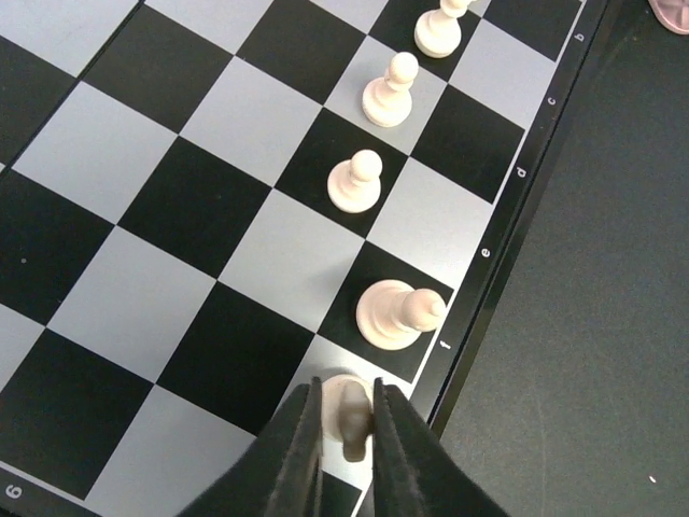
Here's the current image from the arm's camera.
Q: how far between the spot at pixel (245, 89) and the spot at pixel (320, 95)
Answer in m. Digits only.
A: 0.023
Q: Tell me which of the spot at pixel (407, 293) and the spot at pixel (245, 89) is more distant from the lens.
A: spot at pixel (245, 89)
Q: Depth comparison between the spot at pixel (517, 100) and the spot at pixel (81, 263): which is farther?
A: spot at pixel (517, 100)
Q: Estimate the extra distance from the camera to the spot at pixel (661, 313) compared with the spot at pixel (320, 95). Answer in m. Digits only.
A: 0.027
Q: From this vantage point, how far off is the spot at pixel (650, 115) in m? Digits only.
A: 0.176
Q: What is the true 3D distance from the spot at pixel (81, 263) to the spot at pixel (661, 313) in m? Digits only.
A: 0.199
